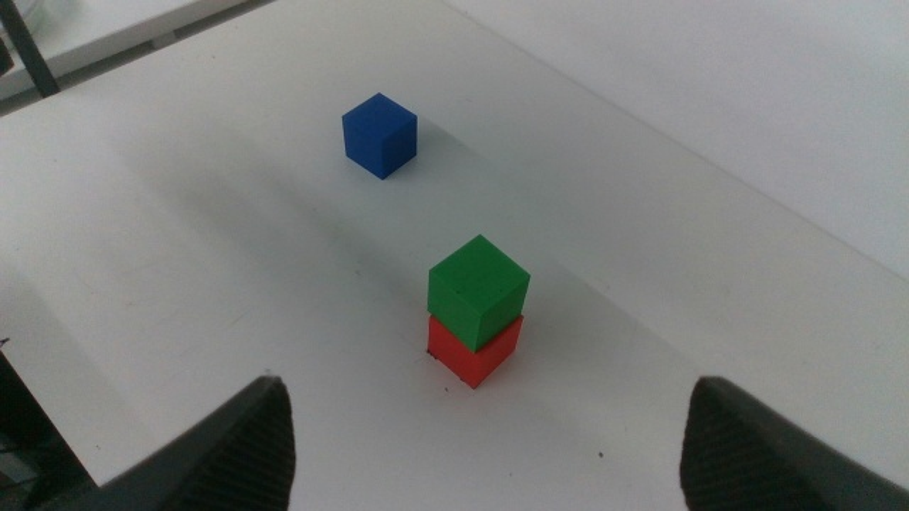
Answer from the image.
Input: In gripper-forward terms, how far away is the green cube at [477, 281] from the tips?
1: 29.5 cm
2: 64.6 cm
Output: 1
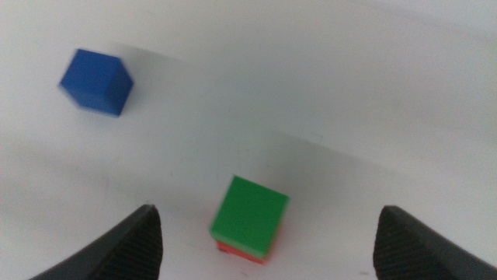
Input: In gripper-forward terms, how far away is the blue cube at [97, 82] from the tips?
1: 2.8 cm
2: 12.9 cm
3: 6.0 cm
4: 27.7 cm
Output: 4
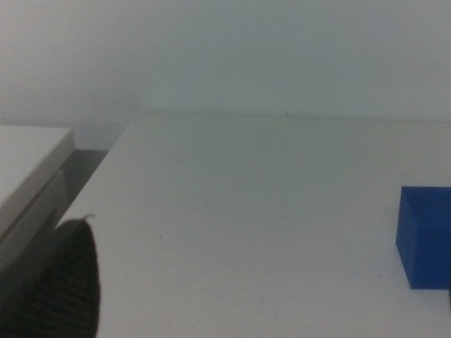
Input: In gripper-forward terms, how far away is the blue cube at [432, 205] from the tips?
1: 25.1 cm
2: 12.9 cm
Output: 1
